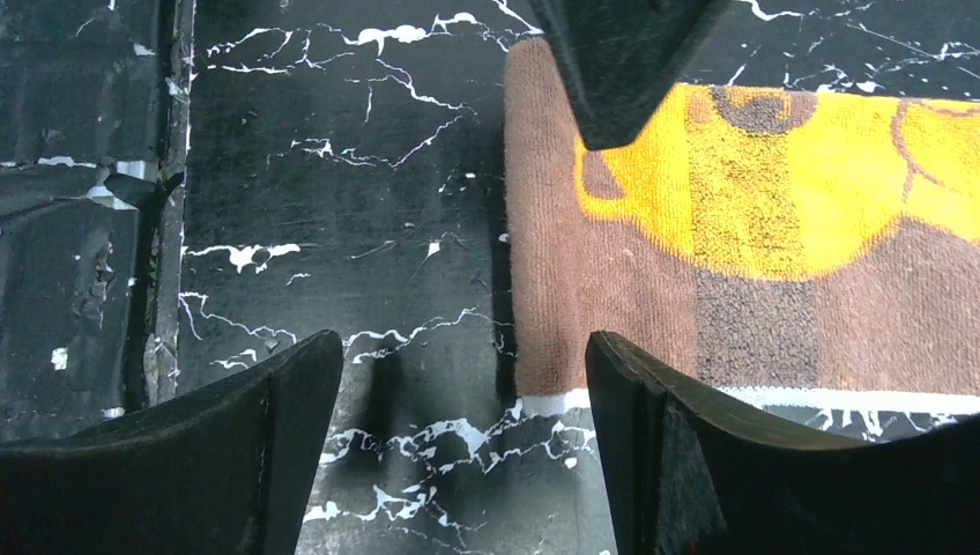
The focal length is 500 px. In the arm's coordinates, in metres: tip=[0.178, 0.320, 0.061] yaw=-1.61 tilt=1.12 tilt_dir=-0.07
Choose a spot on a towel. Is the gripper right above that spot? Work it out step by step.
Towel: pixel (757, 239)
Where the gripper would land: (457, 355)
Gap right in the picture ≈ 0.116 m
Gap up in the picture ≈ 0.044 m
Picture right, in the arm's axes = (cos(yaw), sin(yaw)) = (cos(-1.61), sin(-1.61)) = (-0.039, -0.999)
Picture up, in the arm's axes = (-sin(yaw), cos(yaw)) = (0.999, -0.039)
Move = gap right × picture right + gap up × picture up = 0.116 × (-0.039, -0.999) + 0.044 × (0.999, -0.039) = (0.039, -0.118) m
Target = tip + move = (0.178, 0.320) + (0.039, -0.118) = (0.217, 0.202) m
Length of the move = √(0.039² + (-0.118)²) = 0.124 m
Lined up (within 0.02 m)? 0.124 ≥ 0.02, so no
